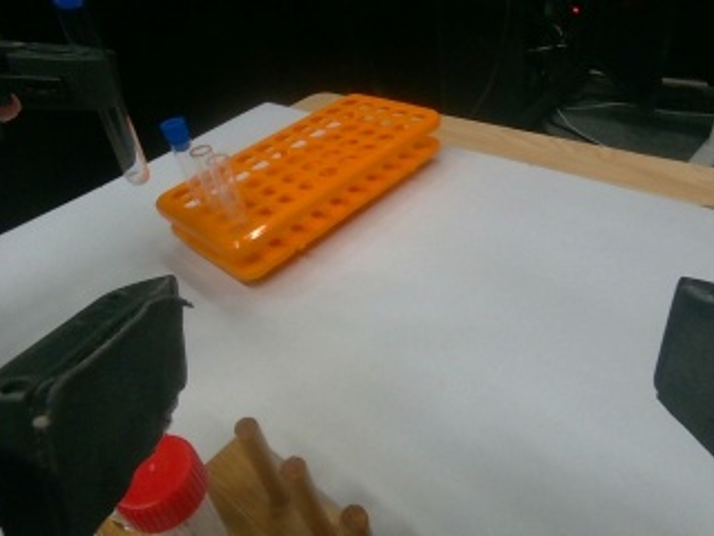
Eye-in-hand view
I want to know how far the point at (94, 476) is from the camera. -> The depth is 6.4 cm.
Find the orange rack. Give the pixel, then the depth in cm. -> (311, 177), 39.2 cm
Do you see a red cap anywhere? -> yes
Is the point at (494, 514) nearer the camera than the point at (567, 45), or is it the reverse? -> The point at (494, 514), I think.
